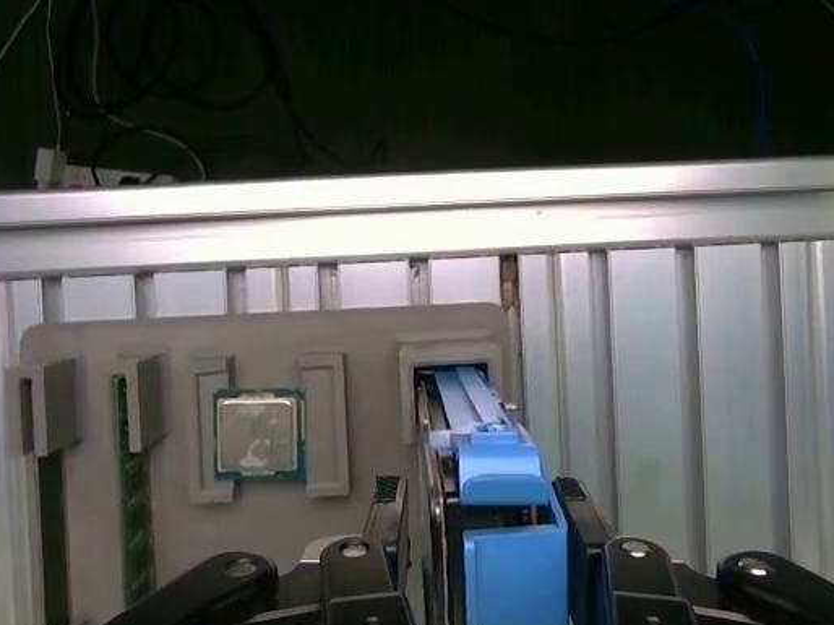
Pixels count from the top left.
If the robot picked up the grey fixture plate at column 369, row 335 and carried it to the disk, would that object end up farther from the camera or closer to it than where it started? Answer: closer
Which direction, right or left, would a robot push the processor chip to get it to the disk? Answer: right
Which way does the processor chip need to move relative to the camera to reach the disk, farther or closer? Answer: closer
